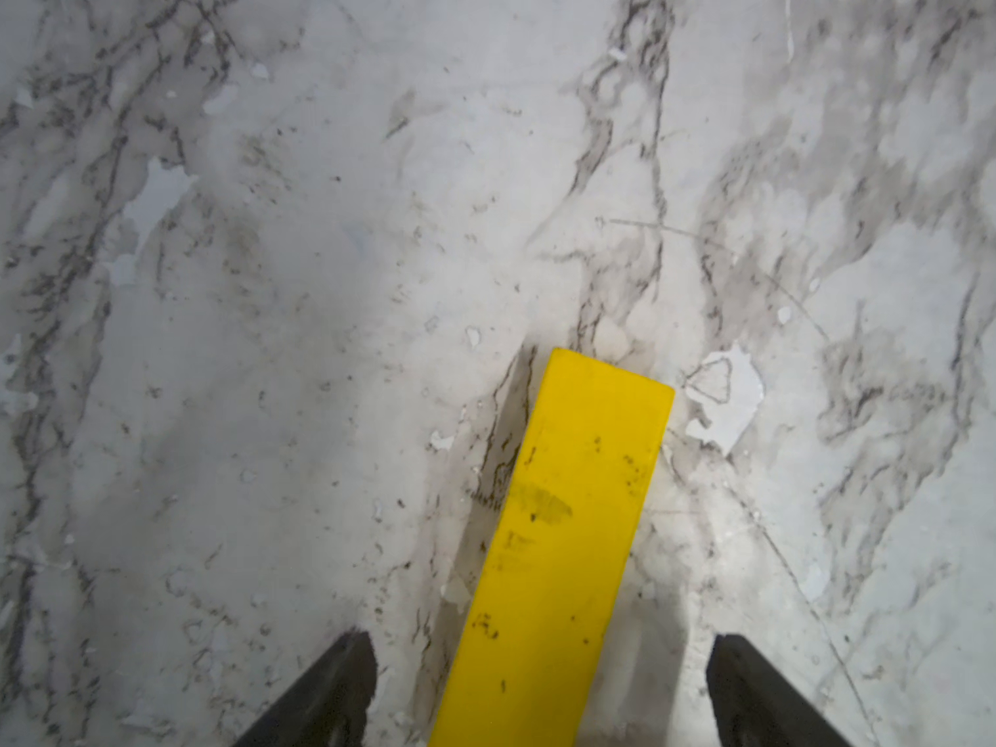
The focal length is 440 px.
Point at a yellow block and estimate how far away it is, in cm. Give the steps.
Pixel: (515, 694)
Edge pixels: (485, 560), (614, 600)
Apparent size = √((614 - 485)² + (600 - 560)²) = 135 px
Actual size ≈ 2.9 cm
Depth = focal length · actual size / apparent size = 440 · 2.9 / 135 = 9.5 cm
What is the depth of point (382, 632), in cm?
10.9
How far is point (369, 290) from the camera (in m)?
0.114
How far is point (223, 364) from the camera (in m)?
0.111
